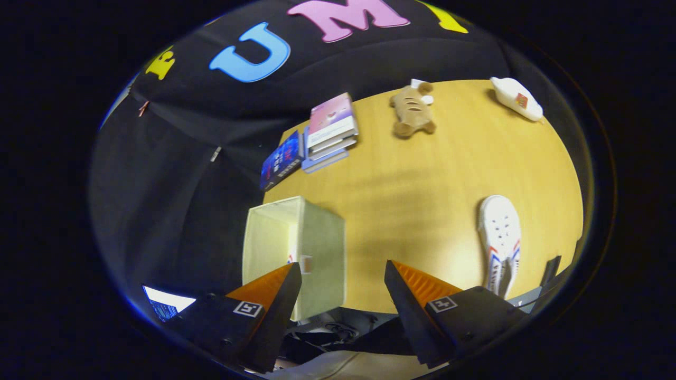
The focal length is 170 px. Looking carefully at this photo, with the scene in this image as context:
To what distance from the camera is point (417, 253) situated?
1.030 ft

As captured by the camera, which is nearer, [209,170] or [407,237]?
[407,237]

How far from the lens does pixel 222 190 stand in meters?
0.89

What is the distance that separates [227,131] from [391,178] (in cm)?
101.9

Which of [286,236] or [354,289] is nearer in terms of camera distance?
[354,289]

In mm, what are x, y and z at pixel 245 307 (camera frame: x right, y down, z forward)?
(-50, 65, 60)

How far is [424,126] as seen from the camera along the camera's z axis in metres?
0.38

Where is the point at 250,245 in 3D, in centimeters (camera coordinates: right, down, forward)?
(-23.1, 13.8, 37.1)

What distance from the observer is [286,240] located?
0.48 meters

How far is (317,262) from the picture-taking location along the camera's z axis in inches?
12.05

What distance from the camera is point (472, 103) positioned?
338 mm

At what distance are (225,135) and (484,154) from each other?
1.25 meters

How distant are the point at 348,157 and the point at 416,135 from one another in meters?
0.22

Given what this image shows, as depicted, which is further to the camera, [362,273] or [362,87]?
[362,87]

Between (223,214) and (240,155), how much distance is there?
1.515 feet

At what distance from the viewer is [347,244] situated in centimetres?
41.6

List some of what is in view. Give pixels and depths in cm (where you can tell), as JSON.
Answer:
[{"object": "storage box", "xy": [296, 248]}, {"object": "table", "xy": [422, 190], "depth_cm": 35.7}, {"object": "books", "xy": [327, 132], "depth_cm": 47.7}]

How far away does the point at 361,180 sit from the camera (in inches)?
18.23
